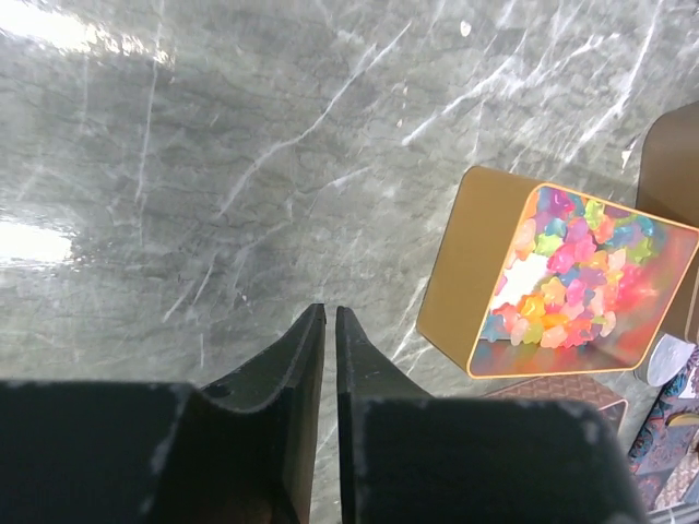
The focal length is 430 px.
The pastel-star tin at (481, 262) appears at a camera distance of 0.234 m.
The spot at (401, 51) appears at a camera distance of 0.209 m.
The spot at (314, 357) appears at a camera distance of 0.096 m.
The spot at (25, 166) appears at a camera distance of 0.160 m.
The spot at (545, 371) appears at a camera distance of 0.284 m.
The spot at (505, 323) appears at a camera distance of 0.300 m.
